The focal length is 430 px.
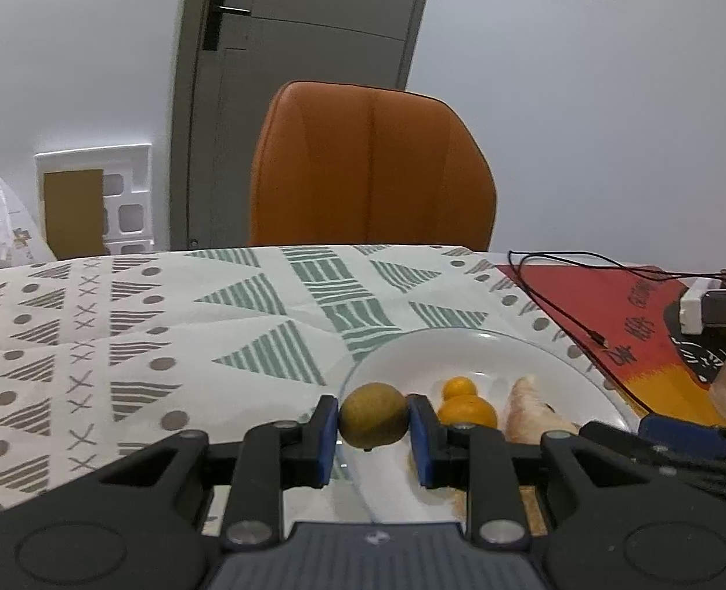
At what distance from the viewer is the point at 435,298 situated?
41.9 cm

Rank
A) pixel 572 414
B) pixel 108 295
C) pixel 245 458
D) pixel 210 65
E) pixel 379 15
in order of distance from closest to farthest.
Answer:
pixel 245 458, pixel 572 414, pixel 108 295, pixel 210 65, pixel 379 15

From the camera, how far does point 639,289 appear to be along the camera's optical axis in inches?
22.72

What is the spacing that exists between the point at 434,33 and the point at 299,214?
119.8 centimetres

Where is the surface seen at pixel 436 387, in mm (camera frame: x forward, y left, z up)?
(297, -51, -65)

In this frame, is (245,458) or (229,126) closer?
(245,458)

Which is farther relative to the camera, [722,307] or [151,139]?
[151,139]

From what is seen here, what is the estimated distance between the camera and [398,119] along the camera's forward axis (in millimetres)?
735

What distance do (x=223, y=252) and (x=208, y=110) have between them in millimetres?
1209

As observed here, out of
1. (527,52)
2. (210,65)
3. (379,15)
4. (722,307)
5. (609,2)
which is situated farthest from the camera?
(379,15)

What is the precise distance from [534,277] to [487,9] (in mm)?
1076

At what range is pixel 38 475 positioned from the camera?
0.584 feet

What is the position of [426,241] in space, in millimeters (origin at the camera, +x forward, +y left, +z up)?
(810, -119, 101)

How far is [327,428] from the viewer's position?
0.115 m

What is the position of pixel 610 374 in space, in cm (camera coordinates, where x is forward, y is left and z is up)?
(37.2, -24.4, -7.8)

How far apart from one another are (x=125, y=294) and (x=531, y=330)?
1.224ft

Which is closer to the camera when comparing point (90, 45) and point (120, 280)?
point (120, 280)

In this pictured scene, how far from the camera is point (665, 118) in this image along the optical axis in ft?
2.206

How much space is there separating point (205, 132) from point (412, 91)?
0.810m

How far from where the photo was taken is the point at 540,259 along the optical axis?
591 millimetres

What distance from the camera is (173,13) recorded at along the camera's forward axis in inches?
44.66

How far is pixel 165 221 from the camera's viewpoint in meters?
1.526

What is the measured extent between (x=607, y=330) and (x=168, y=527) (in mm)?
509
